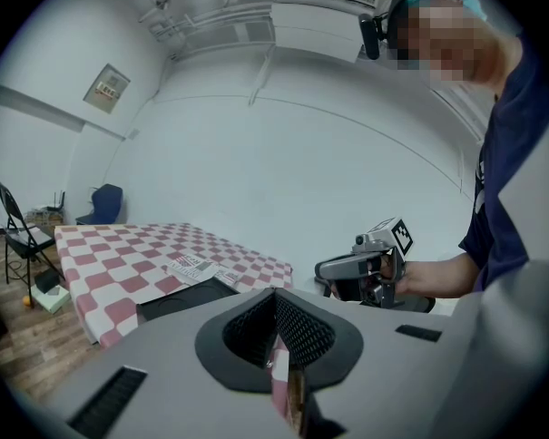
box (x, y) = 188,297
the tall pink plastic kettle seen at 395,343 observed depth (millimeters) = Not found.
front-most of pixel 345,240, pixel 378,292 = pixel 378,292
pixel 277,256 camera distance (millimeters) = 1077
